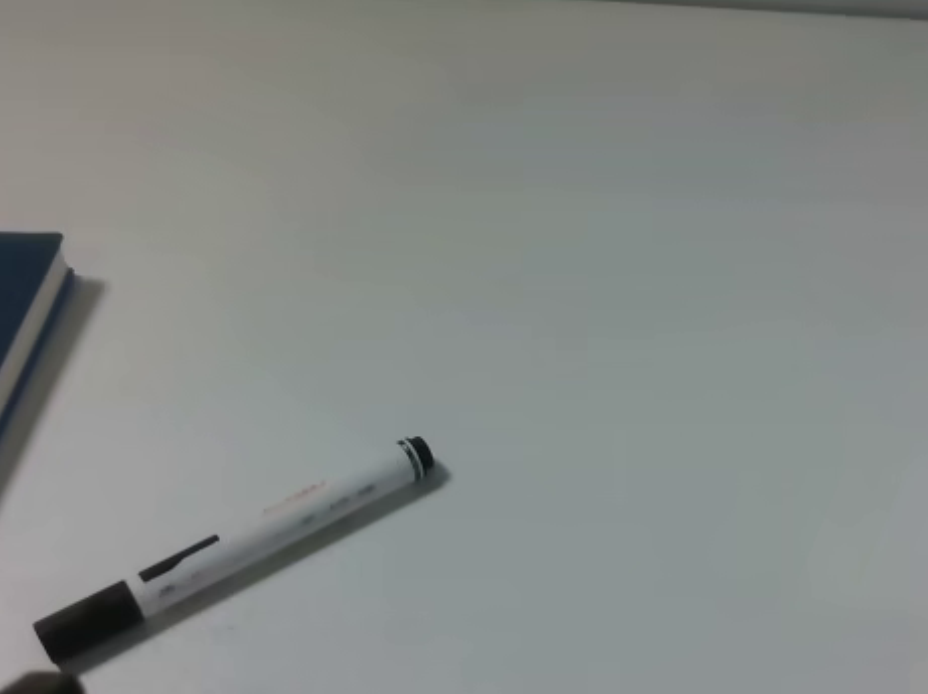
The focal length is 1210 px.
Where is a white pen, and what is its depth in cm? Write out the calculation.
Pixel: (123, 606)
Edge pixels: (44, 645), (428, 448)
Span in pixels = √((428 − 44)² + (645 − 448)²) = 432 px
True span ≈ 14.2 cm
Distance = focal length × true span / span in pixels = 1210 × 14.2 / 432 = 39.8 cm
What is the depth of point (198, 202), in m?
0.55
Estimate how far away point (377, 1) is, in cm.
65.9
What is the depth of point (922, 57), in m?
0.62
